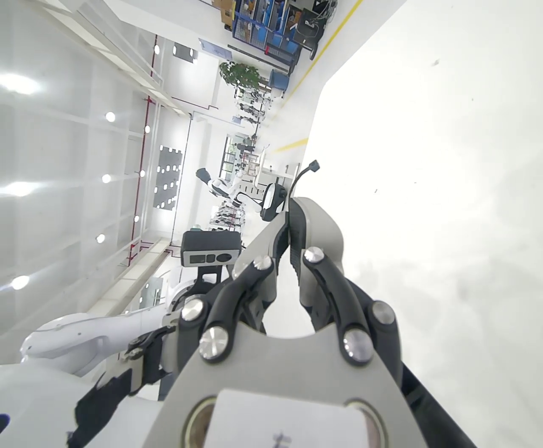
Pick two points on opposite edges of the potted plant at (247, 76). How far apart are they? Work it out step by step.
Actual span: about 109.8 cm
Edge pixels: (219, 71), (263, 79)
Apparent span = sqrt((263 - 219)^2 + (79 - 71)^2) = 45 px
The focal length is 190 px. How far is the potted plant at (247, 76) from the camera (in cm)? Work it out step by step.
Depth = focal length * actual span / apparent span = 190 * 109.8 / 45 = 463.6 cm
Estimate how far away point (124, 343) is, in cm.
44.9
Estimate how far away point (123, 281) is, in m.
5.66
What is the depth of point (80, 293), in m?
4.69
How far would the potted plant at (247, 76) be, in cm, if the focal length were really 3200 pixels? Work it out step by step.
Depth = focal length * actual span / apparent span = 3200 * 109.8 / 45 = 7808.0 cm
